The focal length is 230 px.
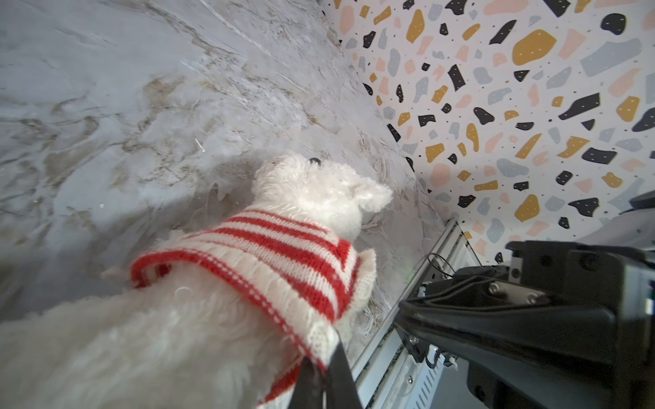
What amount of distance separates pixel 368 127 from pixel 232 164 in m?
0.363

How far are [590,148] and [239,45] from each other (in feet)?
2.299

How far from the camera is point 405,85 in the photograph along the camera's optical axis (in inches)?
24.77

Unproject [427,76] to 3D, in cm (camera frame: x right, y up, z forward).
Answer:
(26.8, 33.6, 59.3)

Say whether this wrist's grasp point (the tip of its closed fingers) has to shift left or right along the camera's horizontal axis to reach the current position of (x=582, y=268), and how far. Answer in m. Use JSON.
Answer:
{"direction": "right", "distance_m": 0.126}

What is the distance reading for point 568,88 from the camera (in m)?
0.465

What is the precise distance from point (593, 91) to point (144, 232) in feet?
2.510

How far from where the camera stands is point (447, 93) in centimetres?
57.9

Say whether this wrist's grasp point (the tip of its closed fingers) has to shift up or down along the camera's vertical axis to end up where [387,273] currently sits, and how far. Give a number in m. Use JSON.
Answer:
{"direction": "down", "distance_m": 0.042}

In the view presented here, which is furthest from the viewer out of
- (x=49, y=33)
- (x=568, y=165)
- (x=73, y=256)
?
(x=568, y=165)

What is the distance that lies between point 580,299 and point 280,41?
1.754ft

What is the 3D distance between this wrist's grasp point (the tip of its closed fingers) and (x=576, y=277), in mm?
127

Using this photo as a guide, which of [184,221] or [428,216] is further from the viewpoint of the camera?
[428,216]

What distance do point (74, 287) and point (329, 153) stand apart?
34.6cm

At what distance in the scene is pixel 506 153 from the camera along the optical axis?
0.549 meters

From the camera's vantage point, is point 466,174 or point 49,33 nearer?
point 49,33

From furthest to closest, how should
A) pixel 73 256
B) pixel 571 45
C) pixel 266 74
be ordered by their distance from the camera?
1. pixel 571 45
2. pixel 266 74
3. pixel 73 256

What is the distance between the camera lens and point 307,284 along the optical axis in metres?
0.093

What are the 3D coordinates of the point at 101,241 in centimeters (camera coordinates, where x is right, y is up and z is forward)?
(-18.1, -2.0, 18.7)

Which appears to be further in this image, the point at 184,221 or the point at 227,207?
the point at 227,207

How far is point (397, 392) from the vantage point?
1.017 ft

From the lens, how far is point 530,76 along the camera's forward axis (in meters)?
0.490

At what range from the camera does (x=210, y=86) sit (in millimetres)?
310

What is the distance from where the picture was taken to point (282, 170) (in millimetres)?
184

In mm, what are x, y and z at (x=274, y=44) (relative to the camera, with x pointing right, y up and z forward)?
(-93, 300, 433)

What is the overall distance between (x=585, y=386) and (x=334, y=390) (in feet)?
0.353

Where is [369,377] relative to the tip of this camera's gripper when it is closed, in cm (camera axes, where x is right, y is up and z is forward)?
(6.1, -14.5, 20.3)
